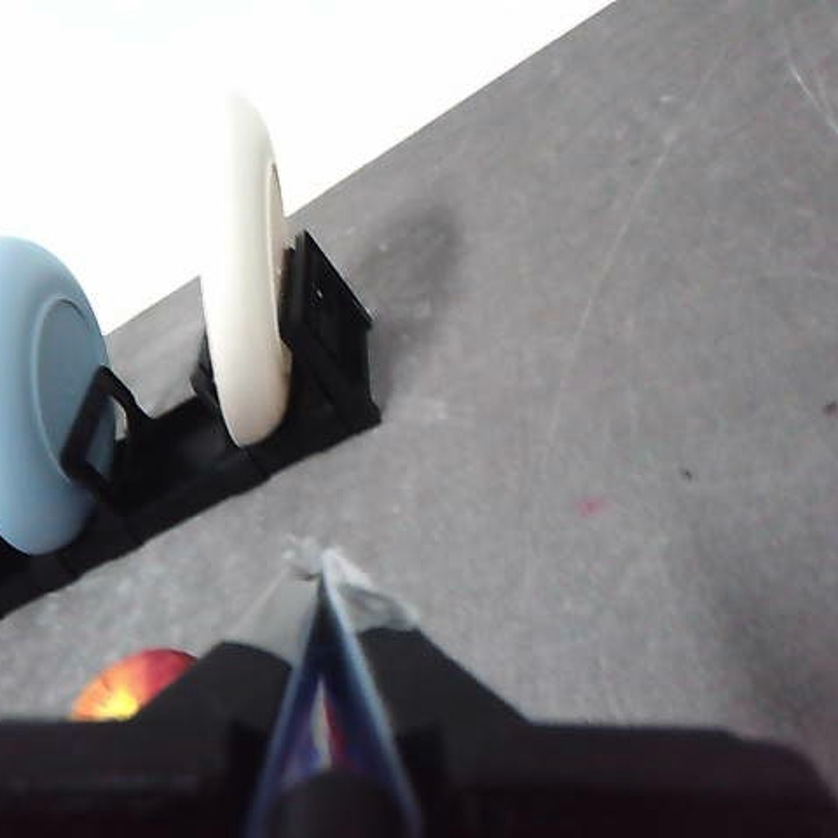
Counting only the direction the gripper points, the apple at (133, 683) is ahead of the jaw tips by 12.8 cm.
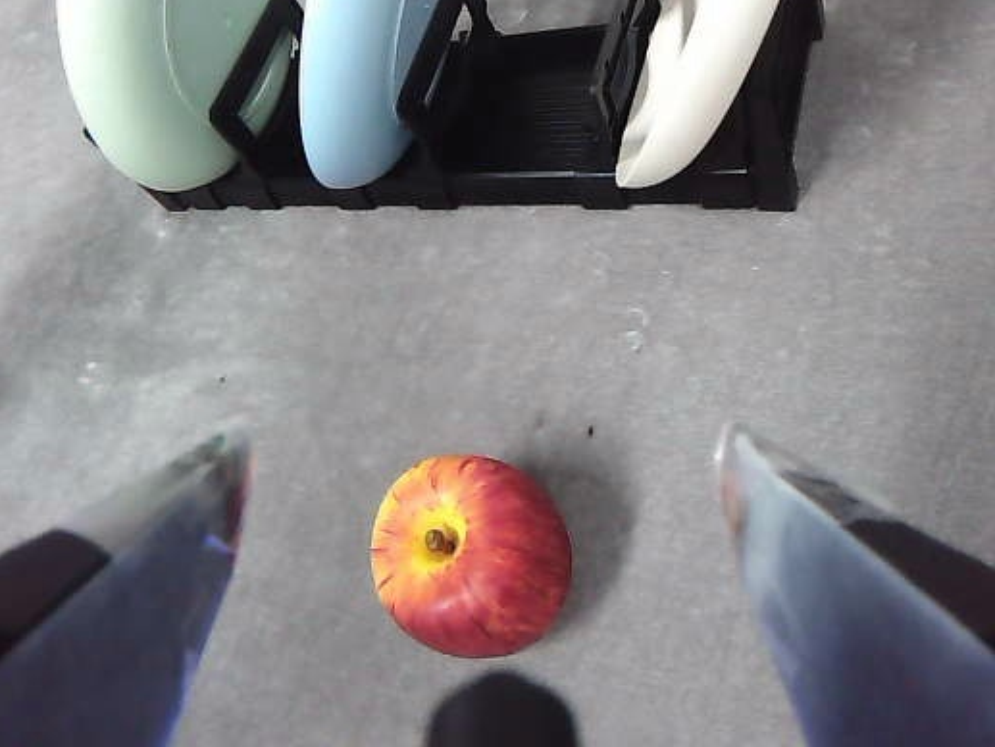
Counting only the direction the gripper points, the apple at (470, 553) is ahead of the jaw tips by 12.6 cm.
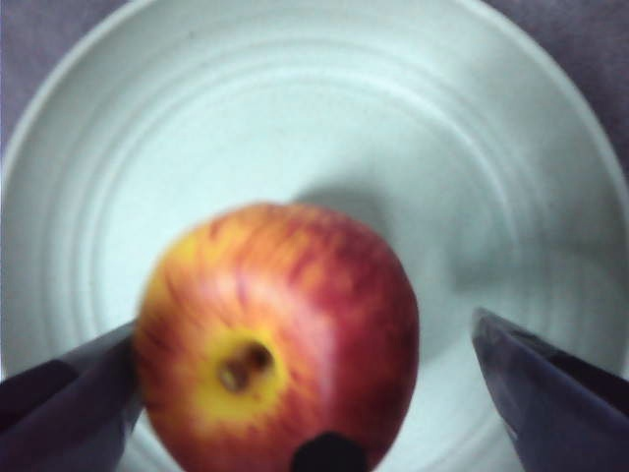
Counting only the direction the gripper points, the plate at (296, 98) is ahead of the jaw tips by 3.9 cm.
